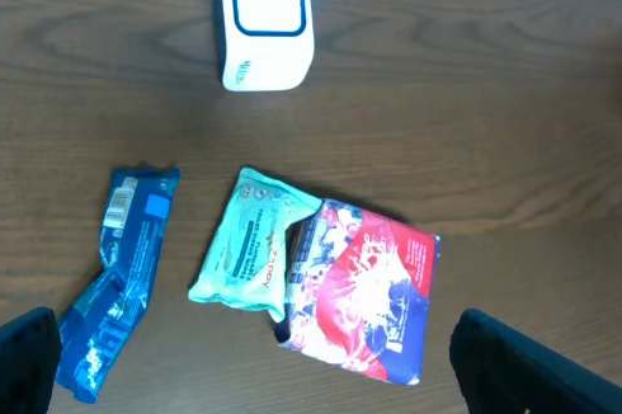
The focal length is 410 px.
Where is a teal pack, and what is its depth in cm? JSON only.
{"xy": [240, 281], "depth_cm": 33.5}
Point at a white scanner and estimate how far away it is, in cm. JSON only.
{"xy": [265, 38], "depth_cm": 37.9}
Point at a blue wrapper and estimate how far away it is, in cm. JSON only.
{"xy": [99, 323], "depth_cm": 30.1}
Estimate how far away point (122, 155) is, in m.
0.377
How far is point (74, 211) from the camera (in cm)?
35.1
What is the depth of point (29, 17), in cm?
39.9
